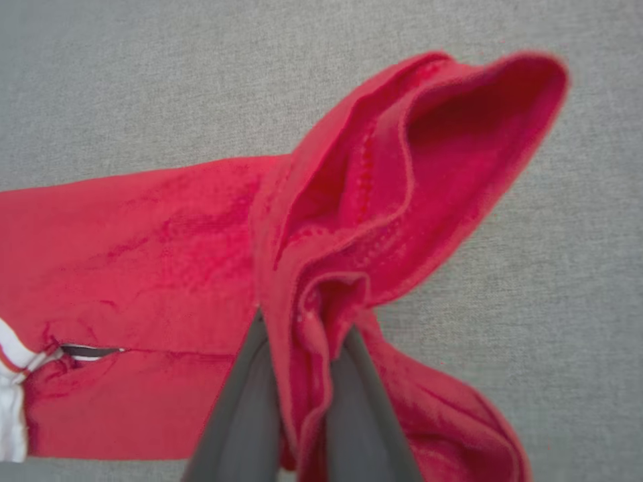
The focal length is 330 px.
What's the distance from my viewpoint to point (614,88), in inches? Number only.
6.0
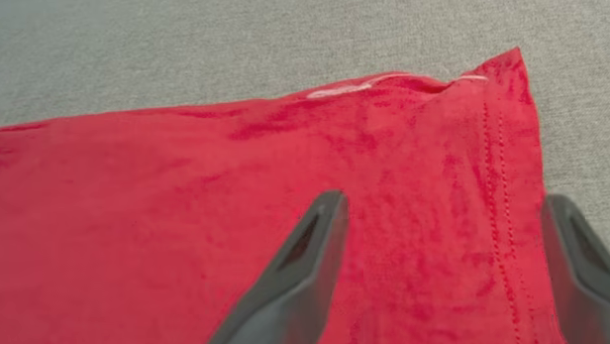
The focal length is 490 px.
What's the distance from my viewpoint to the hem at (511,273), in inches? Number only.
5.1
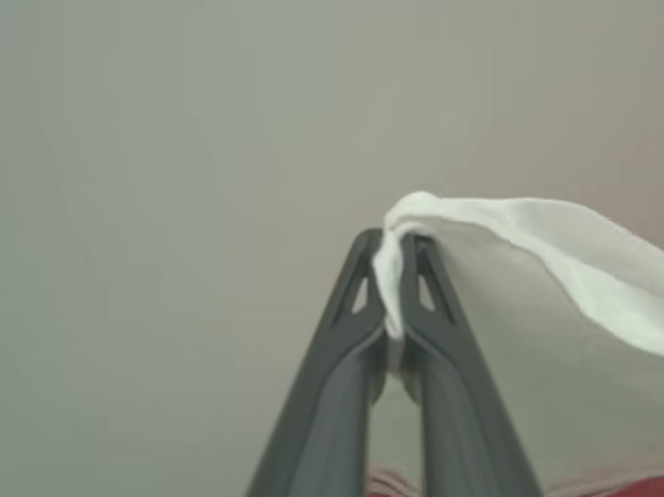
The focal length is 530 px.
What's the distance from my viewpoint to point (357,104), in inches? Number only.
9.7
